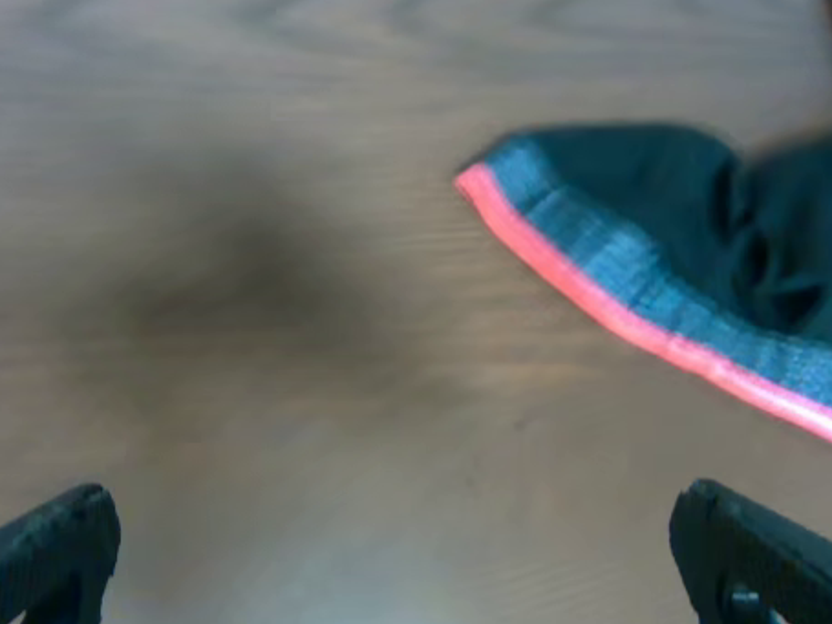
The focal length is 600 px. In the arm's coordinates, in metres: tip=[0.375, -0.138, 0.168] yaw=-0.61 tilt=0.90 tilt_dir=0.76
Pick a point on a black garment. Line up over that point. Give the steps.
Black garment: pixel (821, 236)
Spot straight below the gripper: (288, 546)
Offset right in the image ≈ 0.329 m
Offset up in the image ≈ 0.193 m
Image right, in the arm's axes = (cos(yaw), sin(yaw)) = (cos(-0.61), sin(-0.61)) = (0.820, -0.573)
Image up, in the arm's axes = (-sin(yaw), cos(yaw)) = (0.573, 0.820)
Move = offset right × image right + offset up × image up = 0.329 × (0.820, -0.573) + 0.193 × (0.573, 0.820) = (0.380, -0.030) m
Target = tip + move = (0.375, -0.138) + (0.380, -0.030) = (0.755, -0.168) m
Distance to move = √(0.380² + (-0.030)²) = 0.381 m
Lined up before moving (within 0.02 m)? 0.381 ≥ 0.02, so no
